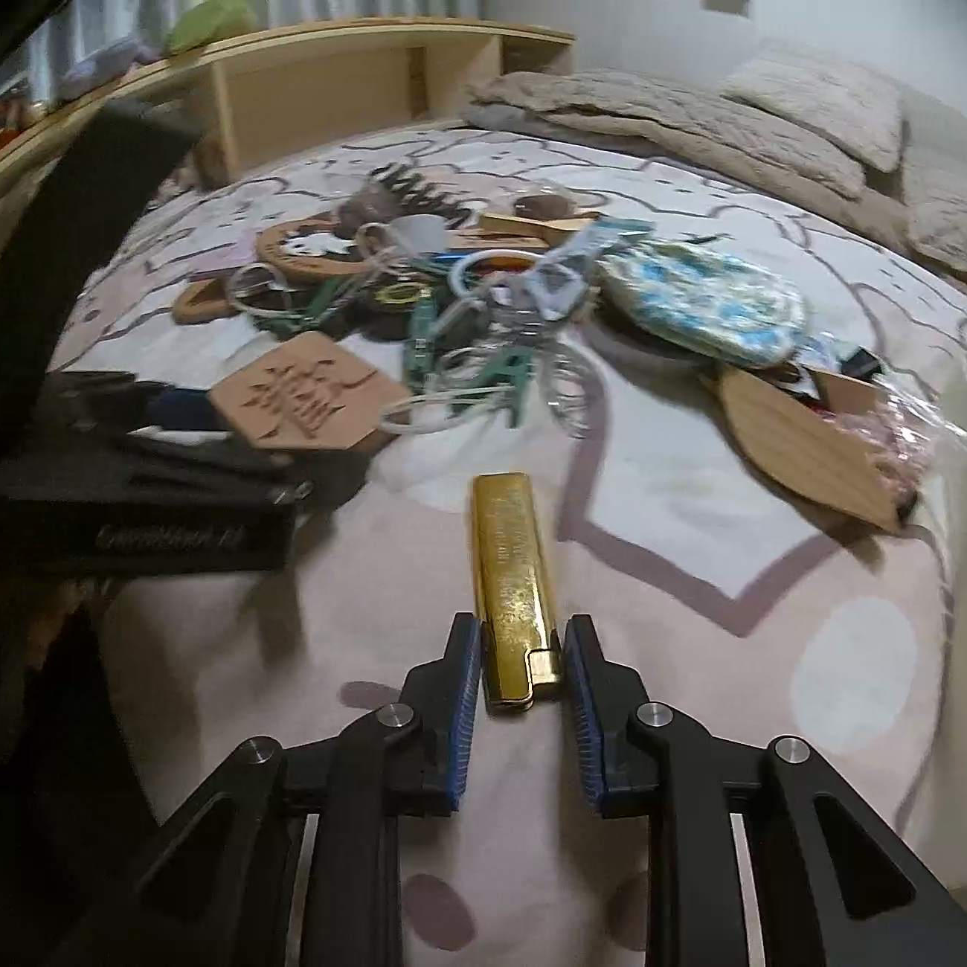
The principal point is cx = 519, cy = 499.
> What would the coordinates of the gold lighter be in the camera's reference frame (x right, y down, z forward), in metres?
(-0.003, 0.026, 0.129)
